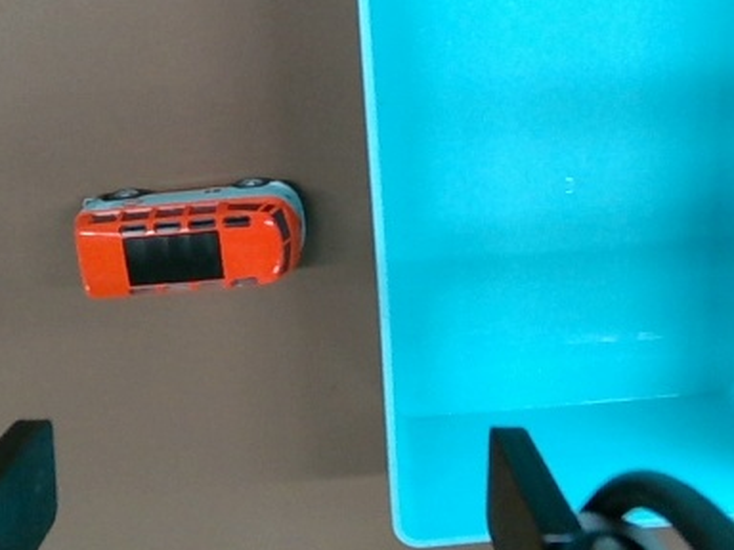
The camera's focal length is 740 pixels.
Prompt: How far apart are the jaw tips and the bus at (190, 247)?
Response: ~23.3 cm

